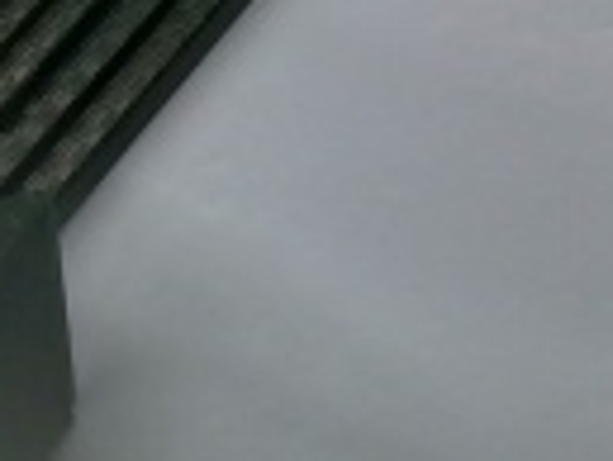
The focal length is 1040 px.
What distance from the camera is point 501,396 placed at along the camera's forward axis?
103 mm

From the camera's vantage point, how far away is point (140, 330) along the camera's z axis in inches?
4.29

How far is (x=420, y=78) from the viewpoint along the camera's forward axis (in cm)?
11.9

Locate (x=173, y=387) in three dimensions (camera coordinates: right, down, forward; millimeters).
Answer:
(-13, 16, 106)

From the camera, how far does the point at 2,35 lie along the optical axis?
121mm

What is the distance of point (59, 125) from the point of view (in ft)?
0.381

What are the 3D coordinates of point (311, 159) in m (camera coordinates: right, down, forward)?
(0.001, -0.008, 0.116)

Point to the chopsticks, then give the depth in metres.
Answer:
[87,21], 0.121 metres

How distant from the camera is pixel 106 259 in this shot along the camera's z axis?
4.44 inches

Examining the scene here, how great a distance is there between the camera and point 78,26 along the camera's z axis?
121 millimetres

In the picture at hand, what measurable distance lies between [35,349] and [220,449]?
0.025 meters

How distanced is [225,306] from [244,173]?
1.6 cm

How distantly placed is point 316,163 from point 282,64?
0.014 metres

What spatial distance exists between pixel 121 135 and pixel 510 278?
4.5 cm

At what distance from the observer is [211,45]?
0.401 ft
